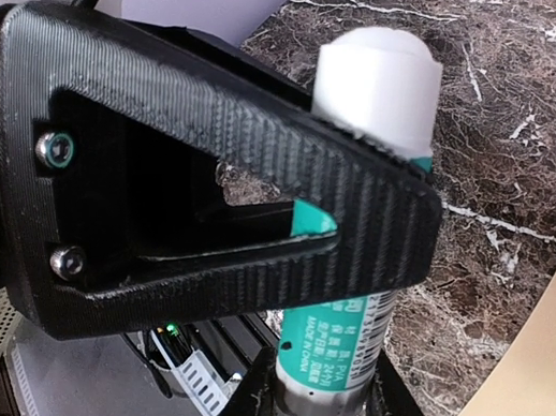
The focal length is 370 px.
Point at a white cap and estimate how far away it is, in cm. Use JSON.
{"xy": [378, 77], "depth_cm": 5.4}
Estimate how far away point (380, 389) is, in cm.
7.1
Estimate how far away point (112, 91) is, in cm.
4.7
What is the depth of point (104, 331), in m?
0.058
